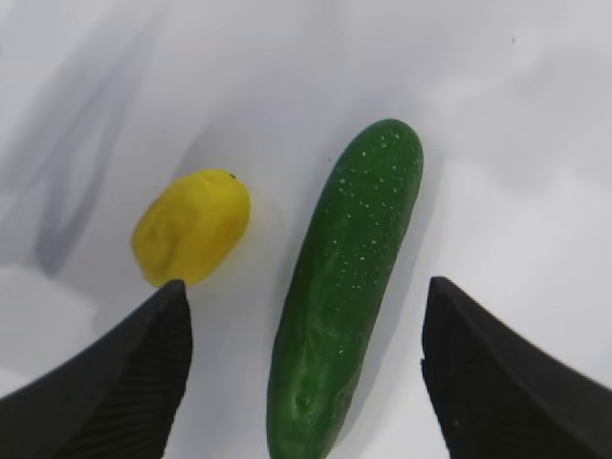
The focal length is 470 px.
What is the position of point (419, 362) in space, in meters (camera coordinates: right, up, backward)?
(0.051, -0.070, -0.218)

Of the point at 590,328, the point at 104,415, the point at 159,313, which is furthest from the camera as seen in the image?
the point at 590,328

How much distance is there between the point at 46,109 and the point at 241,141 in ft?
0.462

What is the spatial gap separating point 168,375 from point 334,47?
0.207 m

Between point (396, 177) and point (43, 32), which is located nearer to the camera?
point (396, 177)

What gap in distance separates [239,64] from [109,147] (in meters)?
0.095

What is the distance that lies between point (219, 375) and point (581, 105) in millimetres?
220

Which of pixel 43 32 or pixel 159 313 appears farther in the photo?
pixel 43 32

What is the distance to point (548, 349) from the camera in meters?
0.209

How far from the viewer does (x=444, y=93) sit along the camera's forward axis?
0.789 ft

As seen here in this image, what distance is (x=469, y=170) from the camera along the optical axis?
0.766 ft

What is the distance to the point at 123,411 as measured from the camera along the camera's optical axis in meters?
0.080

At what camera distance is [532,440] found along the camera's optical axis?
0.066m

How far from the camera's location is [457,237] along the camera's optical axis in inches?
8.99

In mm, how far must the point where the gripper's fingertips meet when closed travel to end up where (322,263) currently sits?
82

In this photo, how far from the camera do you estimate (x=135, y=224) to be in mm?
274

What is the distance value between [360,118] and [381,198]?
0.061 metres

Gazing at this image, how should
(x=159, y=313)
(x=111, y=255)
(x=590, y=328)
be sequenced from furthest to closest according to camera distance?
(x=111, y=255), (x=590, y=328), (x=159, y=313)

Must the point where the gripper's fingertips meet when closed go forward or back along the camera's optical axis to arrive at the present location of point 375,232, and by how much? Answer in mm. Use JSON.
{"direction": "forward", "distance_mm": 83}

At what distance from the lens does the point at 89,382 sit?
0.243ft

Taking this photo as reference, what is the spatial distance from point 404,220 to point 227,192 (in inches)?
3.42

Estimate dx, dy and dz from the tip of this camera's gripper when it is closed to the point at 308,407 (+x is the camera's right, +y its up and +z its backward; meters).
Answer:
(0.001, -0.054, -0.070)

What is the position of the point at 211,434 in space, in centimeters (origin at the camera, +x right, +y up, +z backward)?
(-4.9, -11.2, -23.8)

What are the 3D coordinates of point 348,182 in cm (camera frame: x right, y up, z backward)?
(1.8, 1.3, -20.9)

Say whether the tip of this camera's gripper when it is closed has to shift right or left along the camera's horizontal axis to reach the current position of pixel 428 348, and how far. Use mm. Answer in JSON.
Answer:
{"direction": "right", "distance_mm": 30}

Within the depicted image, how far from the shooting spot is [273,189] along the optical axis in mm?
255

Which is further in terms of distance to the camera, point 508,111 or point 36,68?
point 36,68
